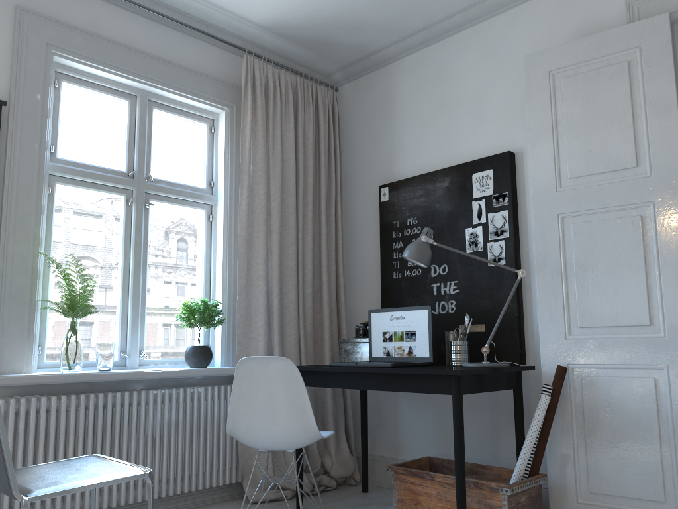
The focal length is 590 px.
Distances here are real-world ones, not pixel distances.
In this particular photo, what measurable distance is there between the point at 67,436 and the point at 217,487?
0.97 m

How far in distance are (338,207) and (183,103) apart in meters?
1.18

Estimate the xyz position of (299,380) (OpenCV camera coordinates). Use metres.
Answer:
(-0.17, 0.50, 2.57)

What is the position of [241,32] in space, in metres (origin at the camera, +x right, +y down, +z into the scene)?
(-0.61, -1.46, 3.68)

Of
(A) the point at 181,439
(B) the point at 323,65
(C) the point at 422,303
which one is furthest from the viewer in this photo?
(B) the point at 323,65

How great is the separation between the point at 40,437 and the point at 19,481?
0.82 meters

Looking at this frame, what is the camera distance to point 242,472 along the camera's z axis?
328 centimetres

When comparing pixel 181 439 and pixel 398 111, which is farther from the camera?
pixel 398 111

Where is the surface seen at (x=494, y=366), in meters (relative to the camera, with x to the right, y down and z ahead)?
(0.75, 0.49, 2.81)

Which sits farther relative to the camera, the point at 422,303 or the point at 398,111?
the point at 398,111

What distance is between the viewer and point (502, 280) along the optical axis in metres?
3.15

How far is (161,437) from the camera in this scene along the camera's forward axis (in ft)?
10.1

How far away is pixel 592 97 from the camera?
2818 mm

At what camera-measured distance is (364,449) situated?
11.6 ft

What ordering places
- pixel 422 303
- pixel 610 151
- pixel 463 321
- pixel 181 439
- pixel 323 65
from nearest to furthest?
pixel 610 151
pixel 181 439
pixel 463 321
pixel 422 303
pixel 323 65

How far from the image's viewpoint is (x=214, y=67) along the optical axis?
3691mm

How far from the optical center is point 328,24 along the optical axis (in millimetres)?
3597

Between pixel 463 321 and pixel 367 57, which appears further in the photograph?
pixel 367 57

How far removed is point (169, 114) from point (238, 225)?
2.69 ft

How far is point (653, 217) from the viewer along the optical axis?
2.61m

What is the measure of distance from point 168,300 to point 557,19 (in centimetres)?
265

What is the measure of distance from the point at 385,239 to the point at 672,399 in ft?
6.08

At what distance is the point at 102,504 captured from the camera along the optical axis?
279 cm
